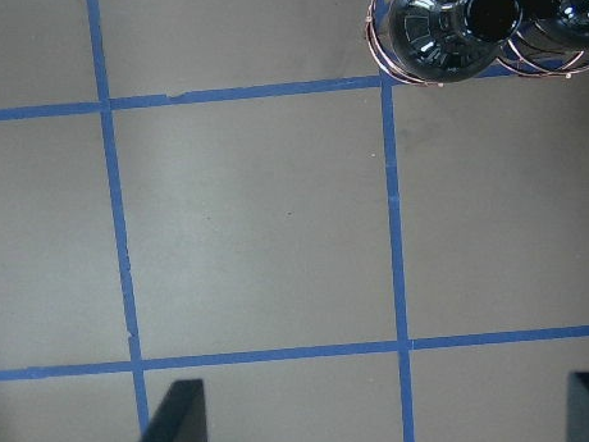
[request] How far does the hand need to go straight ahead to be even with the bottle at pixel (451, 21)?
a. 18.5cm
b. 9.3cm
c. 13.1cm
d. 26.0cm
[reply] c
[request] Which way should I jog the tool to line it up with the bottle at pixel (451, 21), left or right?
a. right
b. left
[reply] a
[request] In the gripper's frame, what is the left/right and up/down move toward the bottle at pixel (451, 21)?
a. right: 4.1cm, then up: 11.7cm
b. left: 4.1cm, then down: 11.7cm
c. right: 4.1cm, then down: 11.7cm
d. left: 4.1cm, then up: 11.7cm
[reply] a
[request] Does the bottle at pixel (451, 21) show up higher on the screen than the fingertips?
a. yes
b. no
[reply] a
